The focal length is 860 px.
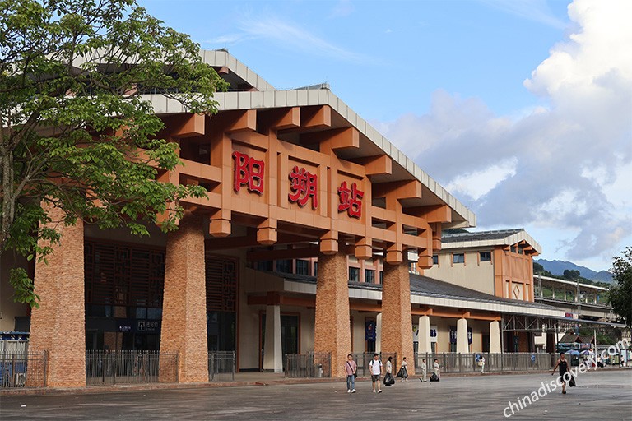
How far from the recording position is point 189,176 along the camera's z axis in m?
38.2

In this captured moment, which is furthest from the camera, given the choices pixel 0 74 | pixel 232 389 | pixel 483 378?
pixel 483 378

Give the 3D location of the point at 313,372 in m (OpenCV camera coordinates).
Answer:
(-0.16, 8.90, 47.53)

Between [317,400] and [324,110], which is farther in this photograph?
[324,110]

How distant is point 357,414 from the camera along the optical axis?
22.9 meters

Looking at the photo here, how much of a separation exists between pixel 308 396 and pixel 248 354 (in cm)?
2348

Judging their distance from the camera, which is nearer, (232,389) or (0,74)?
(0,74)

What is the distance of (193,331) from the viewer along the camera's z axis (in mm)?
39125

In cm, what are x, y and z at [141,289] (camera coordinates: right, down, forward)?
(-944, 429, 4659)

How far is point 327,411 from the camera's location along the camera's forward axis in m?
23.7

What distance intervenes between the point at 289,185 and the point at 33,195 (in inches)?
807

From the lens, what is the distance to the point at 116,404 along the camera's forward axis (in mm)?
25625

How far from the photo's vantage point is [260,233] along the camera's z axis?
139 ft

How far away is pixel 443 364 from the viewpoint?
62.2 metres

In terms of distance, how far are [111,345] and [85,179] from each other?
2294 centimetres

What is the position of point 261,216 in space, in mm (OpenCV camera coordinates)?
(-2660, 300, 41969)

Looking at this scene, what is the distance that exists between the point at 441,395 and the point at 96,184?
634 inches

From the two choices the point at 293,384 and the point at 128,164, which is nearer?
the point at 128,164

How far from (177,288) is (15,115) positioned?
52.4 feet

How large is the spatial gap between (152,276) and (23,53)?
84.4 feet

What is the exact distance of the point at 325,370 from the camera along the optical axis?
47.6 meters

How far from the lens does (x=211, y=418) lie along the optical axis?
68.6 ft

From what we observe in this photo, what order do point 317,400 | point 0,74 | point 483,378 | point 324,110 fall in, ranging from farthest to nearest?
point 483,378 → point 324,110 → point 317,400 → point 0,74
